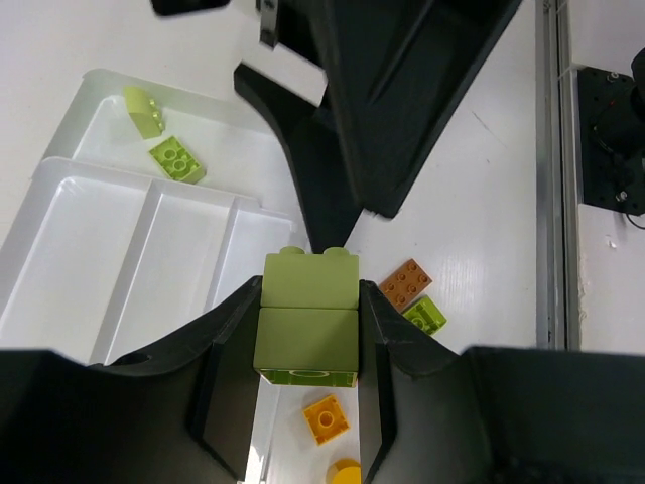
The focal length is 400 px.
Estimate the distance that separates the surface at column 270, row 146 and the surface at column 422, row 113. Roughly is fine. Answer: ~329 mm
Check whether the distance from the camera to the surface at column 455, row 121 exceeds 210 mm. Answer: Yes
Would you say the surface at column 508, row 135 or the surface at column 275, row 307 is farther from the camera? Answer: The surface at column 508, row 135
